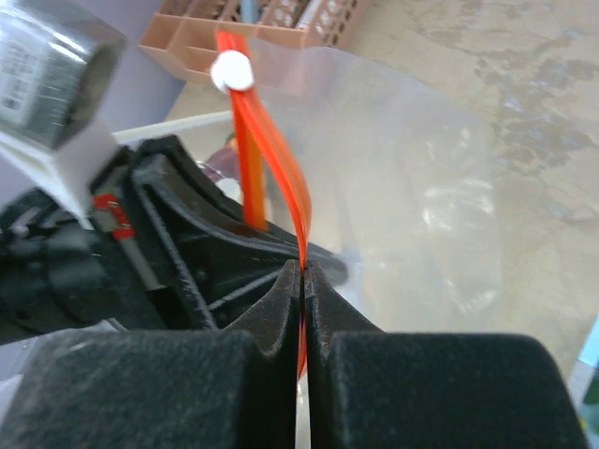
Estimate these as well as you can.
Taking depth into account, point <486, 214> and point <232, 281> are 31.5 cm apart.
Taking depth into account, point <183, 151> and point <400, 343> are 17.0 cm apart.
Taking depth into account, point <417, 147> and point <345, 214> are 12.0 cm apart.
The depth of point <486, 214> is 39.4 cm.
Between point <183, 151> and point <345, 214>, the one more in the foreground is point <183, 151>.
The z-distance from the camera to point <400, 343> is 3.4 cm.
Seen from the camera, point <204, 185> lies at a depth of 18.3 cm.
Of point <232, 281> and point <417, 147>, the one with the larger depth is point <417, 147>.
